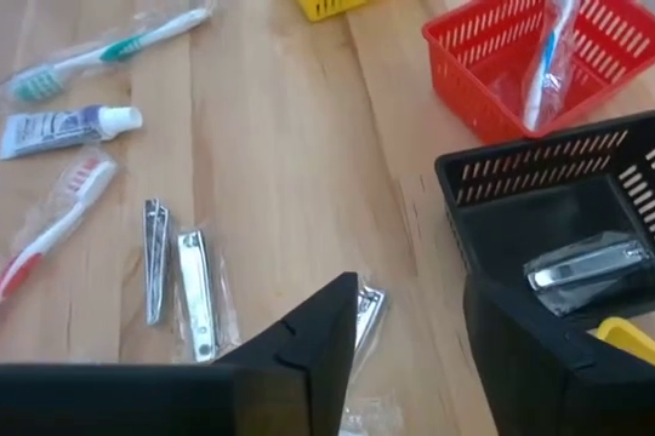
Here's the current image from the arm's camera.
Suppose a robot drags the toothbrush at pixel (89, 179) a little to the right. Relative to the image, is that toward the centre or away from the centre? toward the centre
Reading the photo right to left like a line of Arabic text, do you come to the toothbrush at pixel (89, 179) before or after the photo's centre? after
